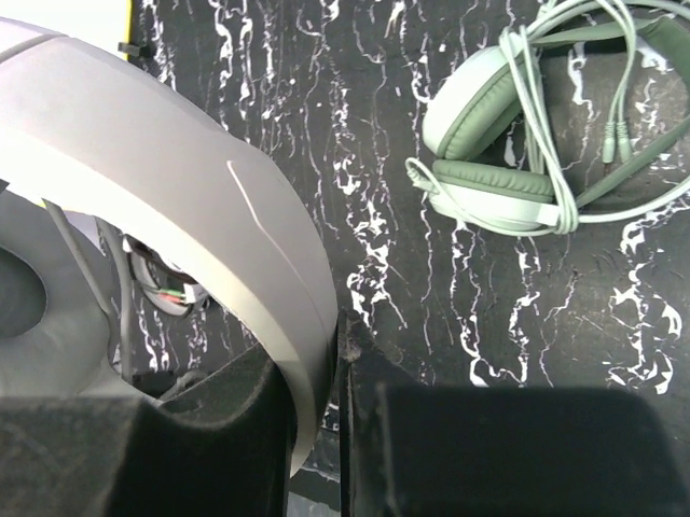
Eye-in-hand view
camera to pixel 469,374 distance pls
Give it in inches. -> ~19.5 inches
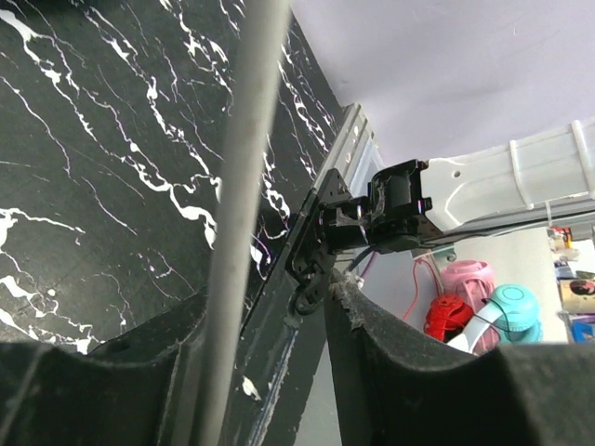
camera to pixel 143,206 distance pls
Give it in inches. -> ~11.9 inches
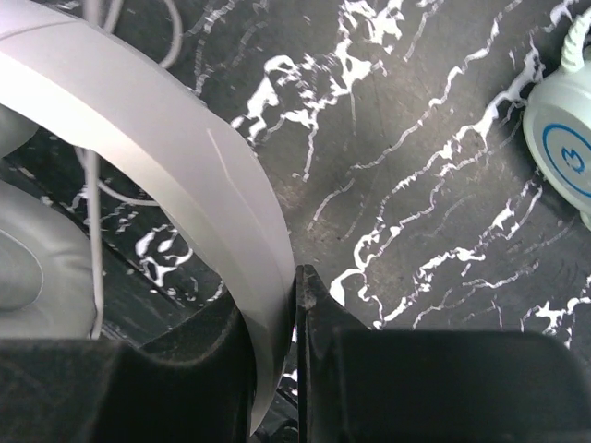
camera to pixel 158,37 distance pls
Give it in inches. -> ~11.6 inches
